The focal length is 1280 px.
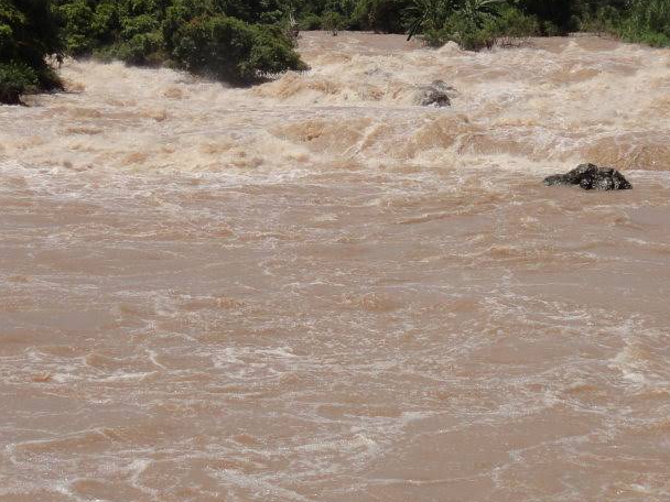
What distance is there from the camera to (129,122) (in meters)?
19.9

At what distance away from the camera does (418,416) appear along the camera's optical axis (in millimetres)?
6728

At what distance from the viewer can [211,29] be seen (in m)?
24.6

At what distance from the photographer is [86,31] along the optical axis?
28064mm

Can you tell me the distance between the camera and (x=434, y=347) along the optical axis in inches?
319

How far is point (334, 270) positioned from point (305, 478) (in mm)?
4599

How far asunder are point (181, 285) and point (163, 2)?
18567 millimetres

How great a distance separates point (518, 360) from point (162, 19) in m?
20.2

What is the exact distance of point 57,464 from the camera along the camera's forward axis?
240 inches

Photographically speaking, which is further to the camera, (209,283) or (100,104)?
(100,104)

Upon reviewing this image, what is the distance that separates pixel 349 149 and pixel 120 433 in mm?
11061

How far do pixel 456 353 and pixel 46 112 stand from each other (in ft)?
47.8

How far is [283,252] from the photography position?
11186mm

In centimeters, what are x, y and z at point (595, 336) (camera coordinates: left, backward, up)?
(-169, -827, -55)

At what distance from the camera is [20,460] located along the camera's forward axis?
613 centimetres

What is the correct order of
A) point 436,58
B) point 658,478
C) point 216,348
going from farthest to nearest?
point 436,58, point 216,348, point 658,478

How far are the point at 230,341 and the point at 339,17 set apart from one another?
2847 centimetres

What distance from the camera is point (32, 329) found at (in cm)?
849

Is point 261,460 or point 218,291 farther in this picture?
point 218,291

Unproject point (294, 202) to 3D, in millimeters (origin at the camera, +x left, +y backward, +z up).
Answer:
(433, -13963, 535)

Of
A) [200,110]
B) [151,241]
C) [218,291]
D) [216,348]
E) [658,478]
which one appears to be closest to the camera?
[658,478]

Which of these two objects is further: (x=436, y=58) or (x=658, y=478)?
(x=436, y=58)

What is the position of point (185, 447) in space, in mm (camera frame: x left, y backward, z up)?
(717, -6296, -946)
